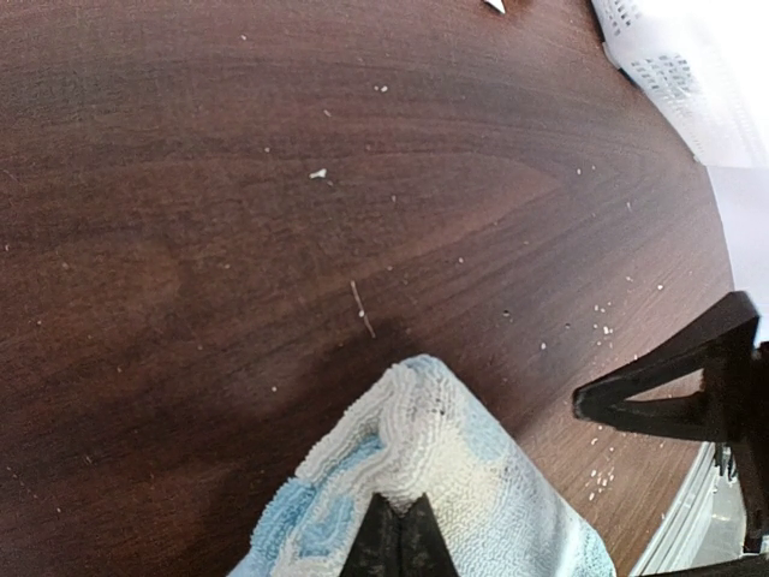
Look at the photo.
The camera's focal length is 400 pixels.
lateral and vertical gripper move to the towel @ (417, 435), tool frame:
0.2 inches to the right, 0.9 inches up
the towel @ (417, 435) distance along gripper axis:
0.2 inches
